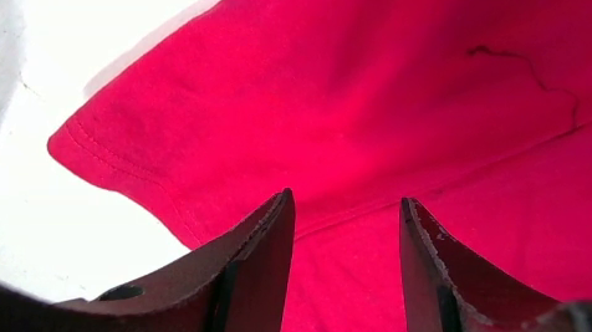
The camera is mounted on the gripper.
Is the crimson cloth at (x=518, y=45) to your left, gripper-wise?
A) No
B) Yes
A
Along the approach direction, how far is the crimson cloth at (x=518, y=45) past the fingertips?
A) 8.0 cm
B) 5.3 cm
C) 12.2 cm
B
